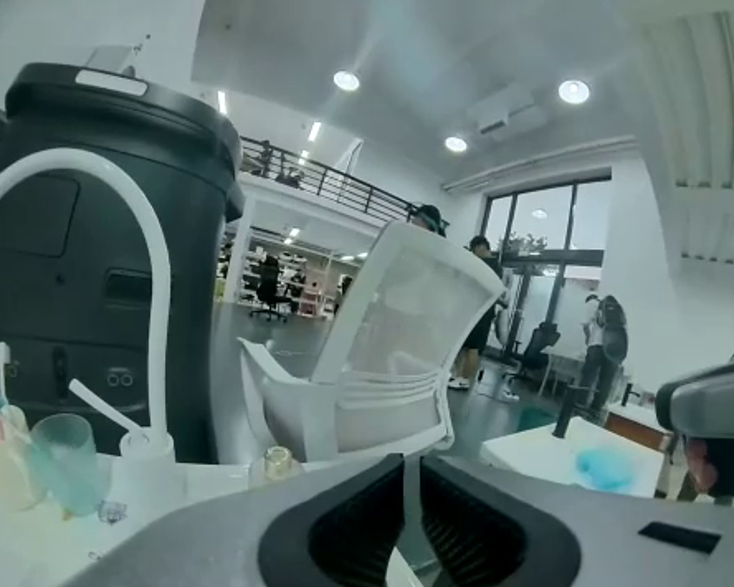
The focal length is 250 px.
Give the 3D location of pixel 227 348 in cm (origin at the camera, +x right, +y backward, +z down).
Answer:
(-151.7, -254.9, 54.3)

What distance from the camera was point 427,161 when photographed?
6246 mm

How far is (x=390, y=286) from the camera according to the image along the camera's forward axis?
436 mm

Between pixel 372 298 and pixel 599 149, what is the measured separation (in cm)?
581.9

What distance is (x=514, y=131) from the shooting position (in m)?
4.267

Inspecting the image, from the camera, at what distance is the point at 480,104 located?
405.0 centimetres

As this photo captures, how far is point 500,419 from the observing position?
1.861 m

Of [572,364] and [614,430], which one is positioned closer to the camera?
[614,430]

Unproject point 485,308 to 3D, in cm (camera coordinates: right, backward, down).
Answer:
(32.6, -64.0, 3.6)

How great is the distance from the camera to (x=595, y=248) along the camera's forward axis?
3497 mm

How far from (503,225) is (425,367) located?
6.106m

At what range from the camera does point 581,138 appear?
3.408m

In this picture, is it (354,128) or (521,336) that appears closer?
(521,336)

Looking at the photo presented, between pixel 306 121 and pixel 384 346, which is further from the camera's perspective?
pixel 306 121

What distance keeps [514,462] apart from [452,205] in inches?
281.88

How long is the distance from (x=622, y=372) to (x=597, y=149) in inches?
164.02

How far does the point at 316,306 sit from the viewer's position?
546.2cm

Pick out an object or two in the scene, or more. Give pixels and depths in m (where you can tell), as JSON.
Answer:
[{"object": "bottle", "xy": [276, 462], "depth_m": 0.238}, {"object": "toothbrush cup", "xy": [2, 450]}]
